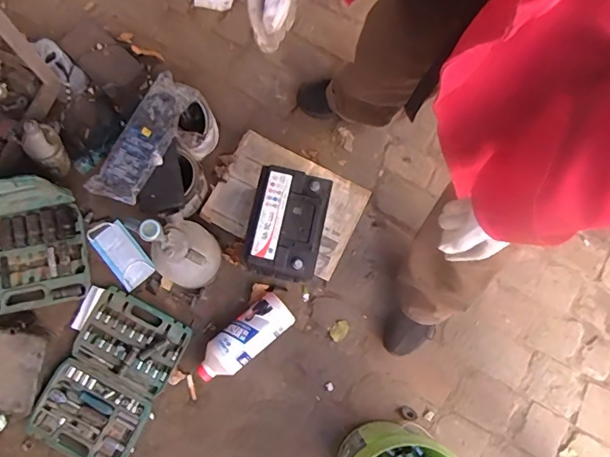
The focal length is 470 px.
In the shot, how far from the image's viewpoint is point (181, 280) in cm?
101.5

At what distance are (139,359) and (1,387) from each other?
0.29 meters

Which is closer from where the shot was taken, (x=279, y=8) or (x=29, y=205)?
(x=279, y=8)

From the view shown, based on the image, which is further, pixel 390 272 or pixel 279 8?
pixel 390 272

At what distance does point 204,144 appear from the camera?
116.2 cm

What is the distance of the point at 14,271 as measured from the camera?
1064 mm

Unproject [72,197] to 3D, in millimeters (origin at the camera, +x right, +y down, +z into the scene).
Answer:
(-574, -76, 1114)

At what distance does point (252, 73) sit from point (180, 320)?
69.0cm

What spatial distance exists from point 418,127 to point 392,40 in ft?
1.39

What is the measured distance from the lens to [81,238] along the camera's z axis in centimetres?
110.5

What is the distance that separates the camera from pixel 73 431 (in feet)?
3.31

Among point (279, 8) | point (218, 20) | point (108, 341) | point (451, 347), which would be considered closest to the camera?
point (279, 8)

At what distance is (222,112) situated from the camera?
1240 millimetres

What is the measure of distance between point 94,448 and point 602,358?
3.975 feet

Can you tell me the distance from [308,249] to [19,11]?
1.00 metres

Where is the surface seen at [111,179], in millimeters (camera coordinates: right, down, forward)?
(-409, -103, 960)

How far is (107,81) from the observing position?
113.6 centimetres

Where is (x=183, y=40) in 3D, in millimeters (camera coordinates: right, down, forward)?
(-340, -526, 1283)

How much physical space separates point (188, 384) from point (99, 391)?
20.4 centimetres

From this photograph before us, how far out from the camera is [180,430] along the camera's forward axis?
1070 mm

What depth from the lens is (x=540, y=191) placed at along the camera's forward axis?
46.1cm

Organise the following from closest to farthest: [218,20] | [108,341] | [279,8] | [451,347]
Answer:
[279,8]
[108,341]
[451,347]
[218,20]

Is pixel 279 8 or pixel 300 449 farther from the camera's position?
pixel 300 449
